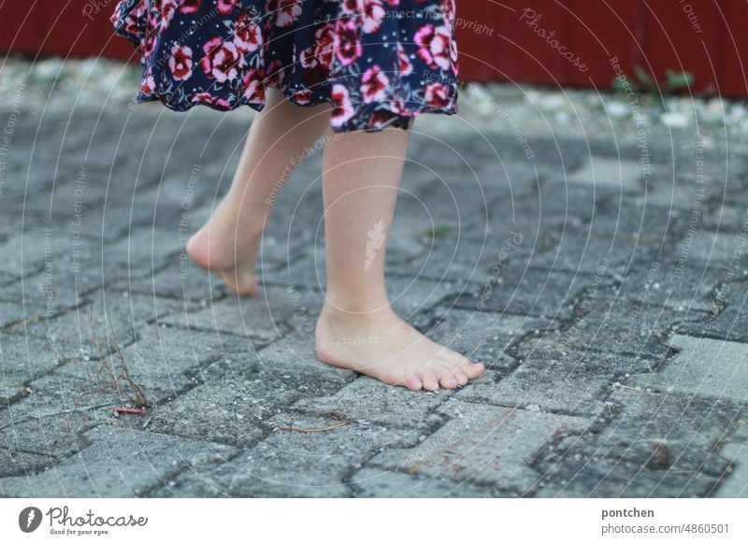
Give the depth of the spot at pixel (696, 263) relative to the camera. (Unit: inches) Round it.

I'd estimate 76in.

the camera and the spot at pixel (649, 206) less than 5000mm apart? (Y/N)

Y.

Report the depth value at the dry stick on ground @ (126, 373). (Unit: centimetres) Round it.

Roughly 160cm.

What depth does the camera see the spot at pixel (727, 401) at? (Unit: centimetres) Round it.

Depth: 154cm.

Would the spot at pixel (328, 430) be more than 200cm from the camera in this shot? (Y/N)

N.

